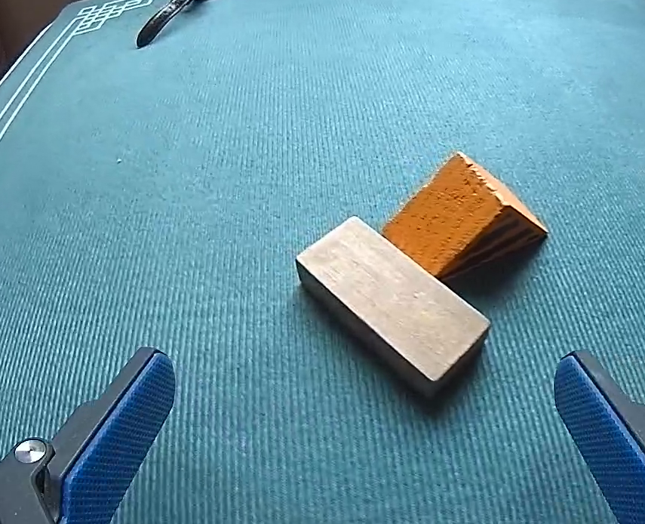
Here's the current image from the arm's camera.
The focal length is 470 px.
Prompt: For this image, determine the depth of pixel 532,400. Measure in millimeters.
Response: Approximately 126 millimeters.

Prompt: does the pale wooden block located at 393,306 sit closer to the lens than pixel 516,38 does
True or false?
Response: true

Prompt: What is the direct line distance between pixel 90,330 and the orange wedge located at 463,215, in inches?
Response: About 5.2 inches, straight-line.

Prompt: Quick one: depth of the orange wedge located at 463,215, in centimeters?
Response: The orange wedge located at 463,215 sits about 14.4 centimeters away.

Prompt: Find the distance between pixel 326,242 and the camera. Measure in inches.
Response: Looks like 5.9 inches.

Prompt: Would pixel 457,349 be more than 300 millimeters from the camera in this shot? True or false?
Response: false

